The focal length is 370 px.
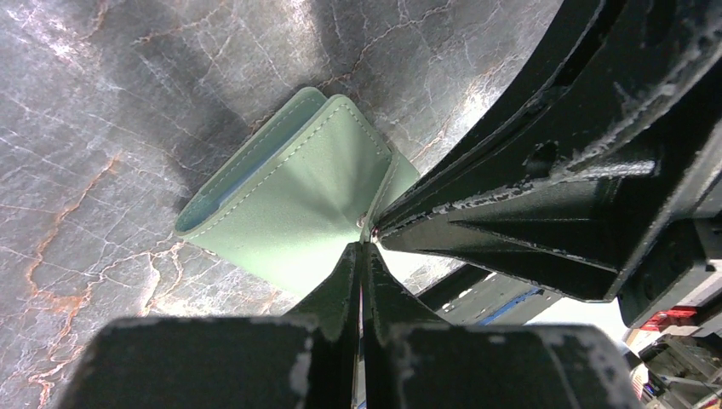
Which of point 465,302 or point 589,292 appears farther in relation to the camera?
point 465,302

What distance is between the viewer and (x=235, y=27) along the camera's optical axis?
0.112m

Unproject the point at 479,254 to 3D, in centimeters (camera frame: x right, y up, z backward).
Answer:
(4.0, -1.7, -13.2)

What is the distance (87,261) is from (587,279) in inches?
6.88

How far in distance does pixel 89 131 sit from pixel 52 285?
0.215ft

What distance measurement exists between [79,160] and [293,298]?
114mm

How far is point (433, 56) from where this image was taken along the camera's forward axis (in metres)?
0.147

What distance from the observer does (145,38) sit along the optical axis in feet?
0.342

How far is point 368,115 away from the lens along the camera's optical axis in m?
0.150

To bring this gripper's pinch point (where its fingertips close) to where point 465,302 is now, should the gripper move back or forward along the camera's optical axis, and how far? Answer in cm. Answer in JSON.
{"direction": "forward", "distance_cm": 13.0}

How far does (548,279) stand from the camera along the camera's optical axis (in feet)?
0.397

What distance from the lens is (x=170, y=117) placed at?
0.392 ft

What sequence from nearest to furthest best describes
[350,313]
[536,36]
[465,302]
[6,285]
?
[350,313] < [6,285] < [536,36] < [465,302]

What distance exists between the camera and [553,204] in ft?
0.341

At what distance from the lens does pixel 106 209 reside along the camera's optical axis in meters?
0.128

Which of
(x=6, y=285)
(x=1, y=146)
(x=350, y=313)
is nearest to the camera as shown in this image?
(x=350, y=313)

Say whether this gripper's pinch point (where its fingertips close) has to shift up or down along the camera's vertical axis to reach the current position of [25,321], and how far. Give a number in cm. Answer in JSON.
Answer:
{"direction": "down", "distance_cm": 2.6}

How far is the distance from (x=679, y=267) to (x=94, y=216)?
0.558 feet

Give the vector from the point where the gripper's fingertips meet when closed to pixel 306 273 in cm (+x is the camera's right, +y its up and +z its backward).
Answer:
(-2.5, -1.2, -1.6)

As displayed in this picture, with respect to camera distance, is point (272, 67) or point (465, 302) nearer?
point (272, 67)

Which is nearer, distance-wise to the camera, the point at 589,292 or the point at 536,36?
the point at 589,292

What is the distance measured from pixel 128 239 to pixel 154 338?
127mm

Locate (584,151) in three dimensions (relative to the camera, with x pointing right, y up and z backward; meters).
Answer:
(0.041, 0.010, -0.069)

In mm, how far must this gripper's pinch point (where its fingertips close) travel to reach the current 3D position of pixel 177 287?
83

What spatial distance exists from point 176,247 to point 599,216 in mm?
151

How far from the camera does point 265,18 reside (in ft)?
0.374

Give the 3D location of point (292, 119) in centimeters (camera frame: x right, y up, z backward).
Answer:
(-2.7, 3.1, -13.2)
